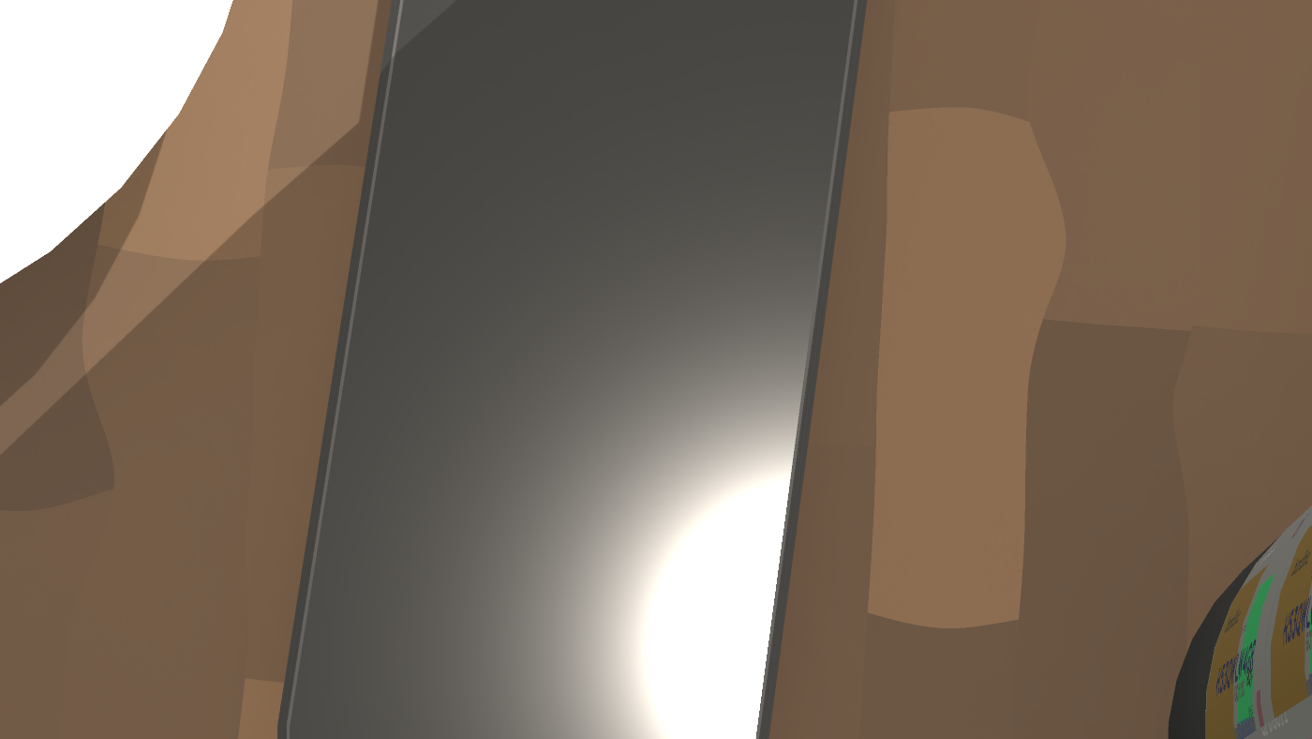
(1) Could you estimate how far pixel 789,144 is from the camera? Tell me briefly.
Solution: Somewhere near 59.7 centimetres.
(2) is pixel 468,640 closer than 90 centimetres to the camera
Solution: Yes
(3) How far is pixel 1208,723 away from pixel 818,582? Tell me briefly.
Solution: Roughly 7.2 centimetres.
(4) So how far away from us is pixel 542,646 in this picture? Tell me briefly.
Solution: Around 58.2 centimetres.
(5) Depth of pixel 386,554 from the viewer? Tell me briefly.
Solution: The camera is 58.4 centimetres from pixel 386,554.
(6) How far is pixel 789,144 from pixel 468,640? Tell me briefly.
Solution: ~9.0 centimetres
